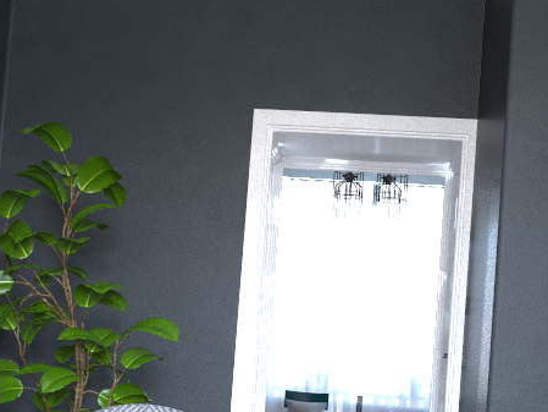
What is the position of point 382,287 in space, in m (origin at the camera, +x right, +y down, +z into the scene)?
(1.00, 0.76, 10.02)

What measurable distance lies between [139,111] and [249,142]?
2.00 ft

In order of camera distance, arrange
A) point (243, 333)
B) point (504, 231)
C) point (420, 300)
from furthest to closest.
point (420, 300), point (243, 333), point (504, 231)

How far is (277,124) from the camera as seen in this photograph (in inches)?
223

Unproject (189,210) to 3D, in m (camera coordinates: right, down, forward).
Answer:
(-0.44, 0.03, 5.66)

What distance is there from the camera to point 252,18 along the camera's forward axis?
19.1ft

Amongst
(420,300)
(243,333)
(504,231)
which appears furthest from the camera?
(420,300)

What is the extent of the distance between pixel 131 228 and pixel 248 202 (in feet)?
2.08

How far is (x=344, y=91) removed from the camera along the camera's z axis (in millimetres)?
5713

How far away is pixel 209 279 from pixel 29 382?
3.58 feet

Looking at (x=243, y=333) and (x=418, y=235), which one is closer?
(x=243, y=333)

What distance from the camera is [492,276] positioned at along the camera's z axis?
447 centimetres

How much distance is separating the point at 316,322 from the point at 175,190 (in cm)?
459

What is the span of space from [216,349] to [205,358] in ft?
0.25

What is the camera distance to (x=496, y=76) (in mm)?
4938

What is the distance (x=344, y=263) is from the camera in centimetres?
1008

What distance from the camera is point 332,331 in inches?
395

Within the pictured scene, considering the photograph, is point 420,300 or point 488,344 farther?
point 420,300

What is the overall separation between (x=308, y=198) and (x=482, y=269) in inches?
215

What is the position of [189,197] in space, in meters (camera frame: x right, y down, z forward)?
(-0.44, -0.04, 5.67)

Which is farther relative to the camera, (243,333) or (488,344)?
(243,333)

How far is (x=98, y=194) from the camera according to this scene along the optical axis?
571cm

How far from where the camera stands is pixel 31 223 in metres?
5.71
